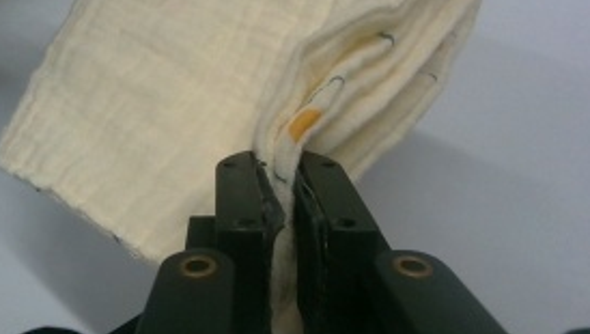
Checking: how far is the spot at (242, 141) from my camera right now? 4.7 in
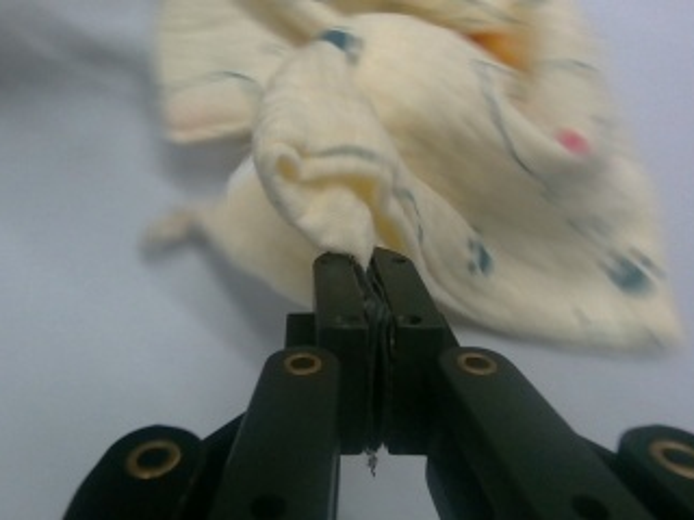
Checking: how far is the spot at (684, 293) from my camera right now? 6.7 in
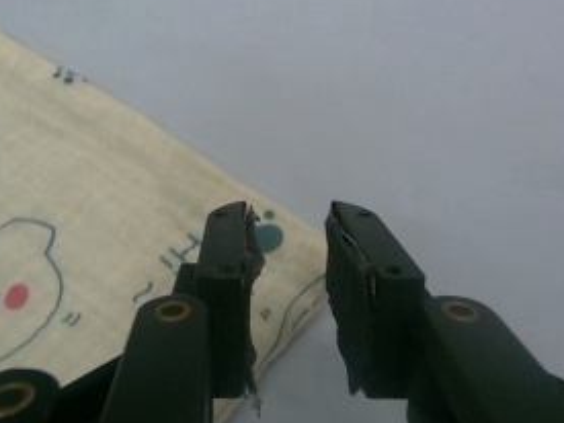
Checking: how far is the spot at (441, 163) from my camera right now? 6.4 in
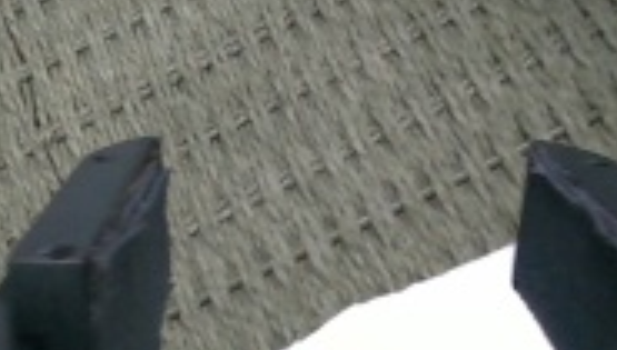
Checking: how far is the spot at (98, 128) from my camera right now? 9.2 in
